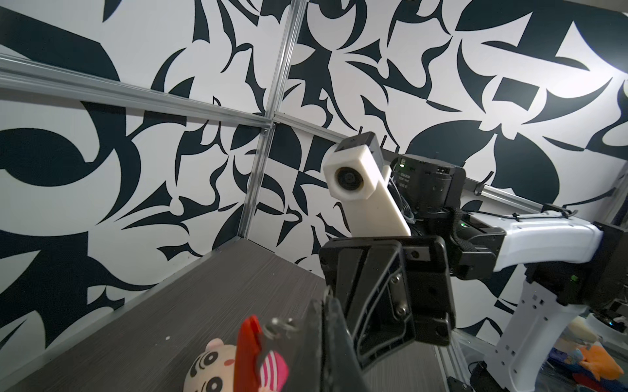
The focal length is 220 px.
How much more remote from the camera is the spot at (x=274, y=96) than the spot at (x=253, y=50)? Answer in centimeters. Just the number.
15.1
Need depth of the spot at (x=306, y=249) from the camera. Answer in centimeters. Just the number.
84.3
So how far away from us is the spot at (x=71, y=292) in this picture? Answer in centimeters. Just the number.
38.4
